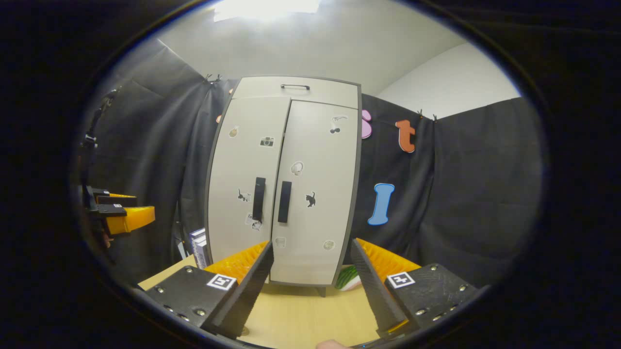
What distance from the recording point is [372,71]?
164.4 centimetres

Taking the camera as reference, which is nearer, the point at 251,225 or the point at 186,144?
the point at 251,225

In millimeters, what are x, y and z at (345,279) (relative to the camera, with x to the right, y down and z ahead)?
(158, 534, 567)

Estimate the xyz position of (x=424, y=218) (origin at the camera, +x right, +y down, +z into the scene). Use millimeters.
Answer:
(851, 346, 903)

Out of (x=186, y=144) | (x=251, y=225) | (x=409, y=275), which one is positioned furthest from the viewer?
(x=186, y=144)

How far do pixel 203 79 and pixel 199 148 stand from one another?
0.584 metres

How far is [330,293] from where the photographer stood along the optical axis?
20.57 inches

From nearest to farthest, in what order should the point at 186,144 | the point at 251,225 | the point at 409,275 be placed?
the point at 409,275, the point at 251,225, the point at 186,144

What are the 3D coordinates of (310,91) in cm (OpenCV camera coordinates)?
(-0.2, -39.9, 53.9)

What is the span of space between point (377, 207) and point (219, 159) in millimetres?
909

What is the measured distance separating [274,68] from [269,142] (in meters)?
2.213

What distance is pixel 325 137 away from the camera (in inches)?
19.88

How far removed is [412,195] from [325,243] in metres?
0.801

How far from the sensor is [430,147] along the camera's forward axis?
3.095 ft

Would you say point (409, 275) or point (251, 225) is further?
point (251, 225)

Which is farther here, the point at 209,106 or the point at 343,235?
the point at 209,106

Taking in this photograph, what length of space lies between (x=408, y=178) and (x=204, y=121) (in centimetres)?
144.6

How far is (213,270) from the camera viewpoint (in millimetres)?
76

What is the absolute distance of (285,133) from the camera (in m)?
0.494

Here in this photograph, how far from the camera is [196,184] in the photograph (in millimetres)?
761

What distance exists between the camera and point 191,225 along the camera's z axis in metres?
0.731

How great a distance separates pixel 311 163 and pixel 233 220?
342 mm

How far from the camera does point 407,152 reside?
0.936 m
